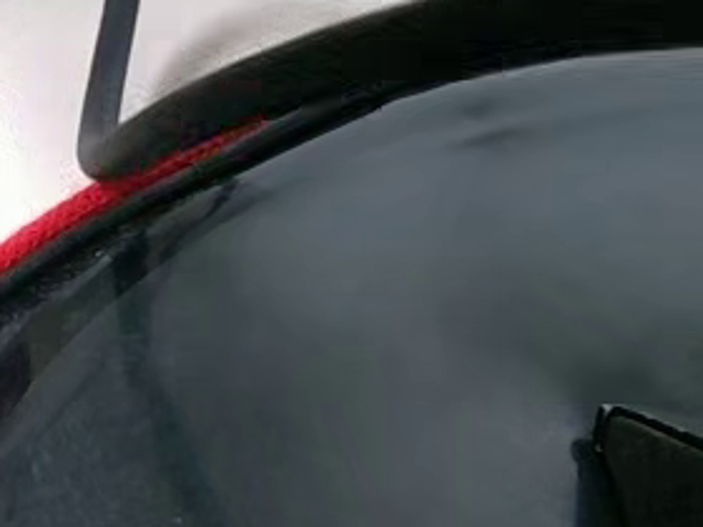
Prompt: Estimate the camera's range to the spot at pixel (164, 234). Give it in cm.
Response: Around 11.4 centimetres

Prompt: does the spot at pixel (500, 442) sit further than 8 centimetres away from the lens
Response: Yes

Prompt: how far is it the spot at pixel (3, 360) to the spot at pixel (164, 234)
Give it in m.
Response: Around 0.024 metres

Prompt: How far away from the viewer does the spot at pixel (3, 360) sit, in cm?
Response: Around 10.2 centimetres

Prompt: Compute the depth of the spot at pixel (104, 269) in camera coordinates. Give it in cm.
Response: Around 11.0 centimetres

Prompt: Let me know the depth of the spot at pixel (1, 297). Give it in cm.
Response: Around 10.5 centimetres

